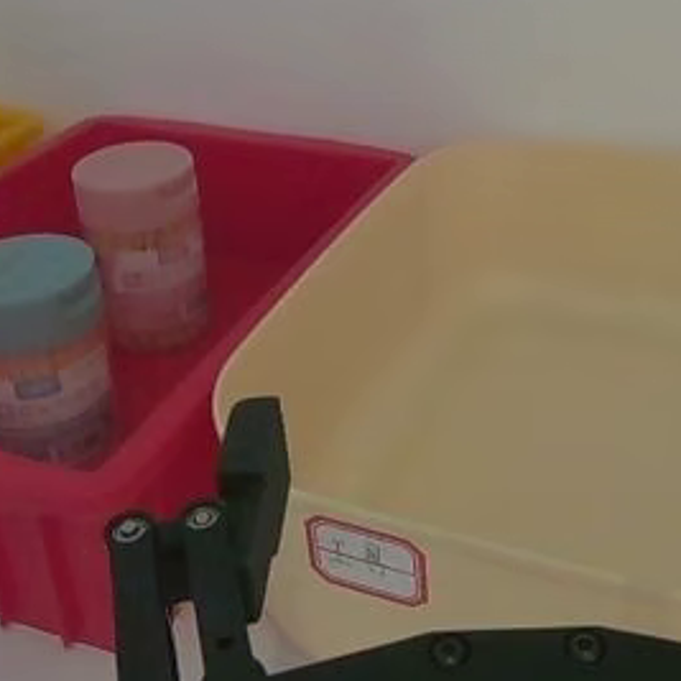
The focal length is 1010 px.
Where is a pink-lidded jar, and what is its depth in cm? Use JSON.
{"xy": [136, 187], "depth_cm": 39.7}
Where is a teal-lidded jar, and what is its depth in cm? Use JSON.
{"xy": [24, 294], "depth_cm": 32.1}
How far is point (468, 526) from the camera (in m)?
0.346
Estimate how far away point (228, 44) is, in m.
0.483
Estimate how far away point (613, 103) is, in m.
0.444
